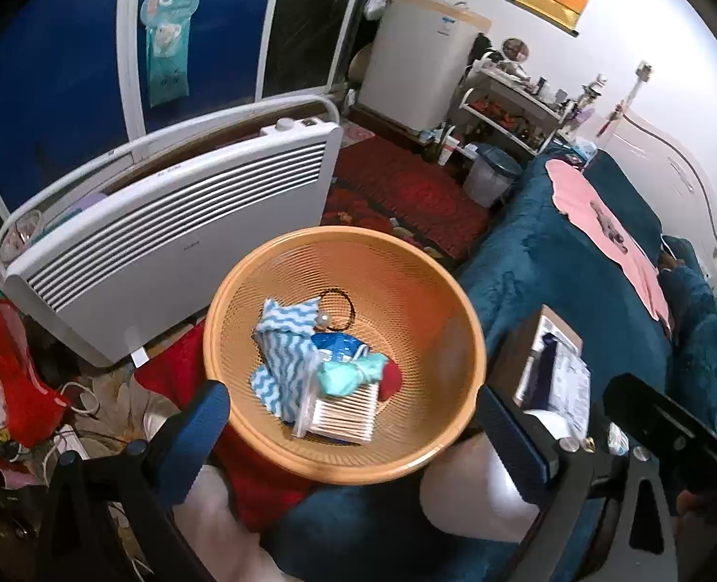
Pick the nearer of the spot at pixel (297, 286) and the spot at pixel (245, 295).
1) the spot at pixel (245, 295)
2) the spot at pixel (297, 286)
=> 1
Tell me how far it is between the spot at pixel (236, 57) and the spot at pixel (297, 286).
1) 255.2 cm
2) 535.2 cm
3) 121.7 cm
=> 3
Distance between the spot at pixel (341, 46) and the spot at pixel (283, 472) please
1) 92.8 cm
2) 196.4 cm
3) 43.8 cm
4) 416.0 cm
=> 2
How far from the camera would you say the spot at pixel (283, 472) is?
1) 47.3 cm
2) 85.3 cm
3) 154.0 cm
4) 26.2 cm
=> 4
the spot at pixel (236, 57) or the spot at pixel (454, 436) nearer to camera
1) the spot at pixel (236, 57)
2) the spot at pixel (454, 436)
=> 2
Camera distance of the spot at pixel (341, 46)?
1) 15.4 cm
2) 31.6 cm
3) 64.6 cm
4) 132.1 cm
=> 4
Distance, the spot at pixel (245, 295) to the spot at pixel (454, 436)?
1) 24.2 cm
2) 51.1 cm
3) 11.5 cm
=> 1
